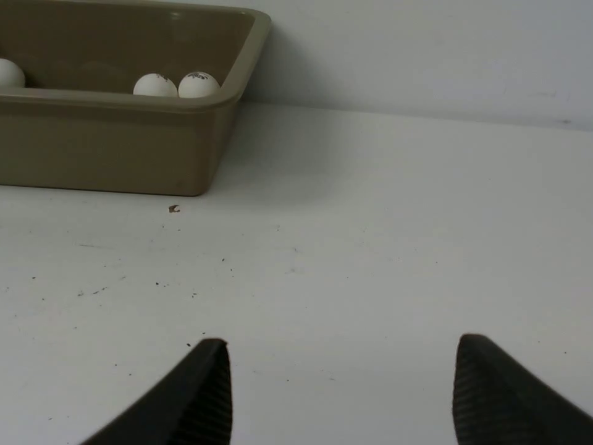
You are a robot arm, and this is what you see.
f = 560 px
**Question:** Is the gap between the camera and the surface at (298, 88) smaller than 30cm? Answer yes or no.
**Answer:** No.

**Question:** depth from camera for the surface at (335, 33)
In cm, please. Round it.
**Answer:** 56cm.

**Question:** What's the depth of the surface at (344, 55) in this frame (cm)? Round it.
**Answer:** 57cm.

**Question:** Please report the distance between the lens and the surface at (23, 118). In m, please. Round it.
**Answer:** 0.41m.

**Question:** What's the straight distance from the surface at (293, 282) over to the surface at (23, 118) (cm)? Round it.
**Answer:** 22cm.

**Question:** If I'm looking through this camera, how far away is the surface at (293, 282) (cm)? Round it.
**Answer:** 37cm.

